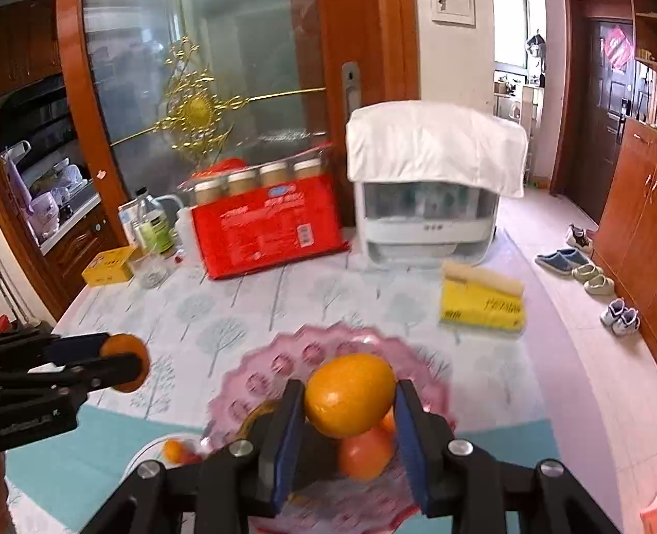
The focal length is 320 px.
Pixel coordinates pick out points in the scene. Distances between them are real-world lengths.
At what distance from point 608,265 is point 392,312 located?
1.966 metres

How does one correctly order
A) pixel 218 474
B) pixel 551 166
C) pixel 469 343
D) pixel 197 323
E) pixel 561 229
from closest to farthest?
1. pixel 218 474
2. pixel 469 343
3. pixel 197 323
4. pixel 561 229
5. pixel 551 166

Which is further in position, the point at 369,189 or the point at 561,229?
the point at 561,229

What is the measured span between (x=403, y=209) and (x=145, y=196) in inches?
23.64

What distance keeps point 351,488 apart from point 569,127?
3.281 m

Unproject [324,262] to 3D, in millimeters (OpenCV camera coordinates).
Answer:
(-8, -9, 640)

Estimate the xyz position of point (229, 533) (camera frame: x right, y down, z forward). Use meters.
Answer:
(-0.021, 0.052, 0.044)

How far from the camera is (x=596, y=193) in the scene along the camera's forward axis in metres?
1.986

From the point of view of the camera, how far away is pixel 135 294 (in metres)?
0.648

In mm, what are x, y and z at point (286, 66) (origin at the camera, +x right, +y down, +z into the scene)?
(-98, -442, 584)

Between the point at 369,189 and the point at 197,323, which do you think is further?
the point at 197,323

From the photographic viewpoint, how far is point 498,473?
5.7cm

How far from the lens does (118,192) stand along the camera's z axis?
74.6 centimetres

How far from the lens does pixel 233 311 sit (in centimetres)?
55.5

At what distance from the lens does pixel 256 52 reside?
563 mm

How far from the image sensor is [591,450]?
249mm

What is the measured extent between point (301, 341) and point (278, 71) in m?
0.567

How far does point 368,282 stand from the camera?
1.886 ft

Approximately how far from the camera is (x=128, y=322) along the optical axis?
0.569 metres

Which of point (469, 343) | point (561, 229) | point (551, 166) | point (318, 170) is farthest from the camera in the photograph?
point (551, 166)

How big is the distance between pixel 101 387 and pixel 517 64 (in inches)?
142.73

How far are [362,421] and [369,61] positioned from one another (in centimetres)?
64.2

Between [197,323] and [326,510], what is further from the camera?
[197,323]
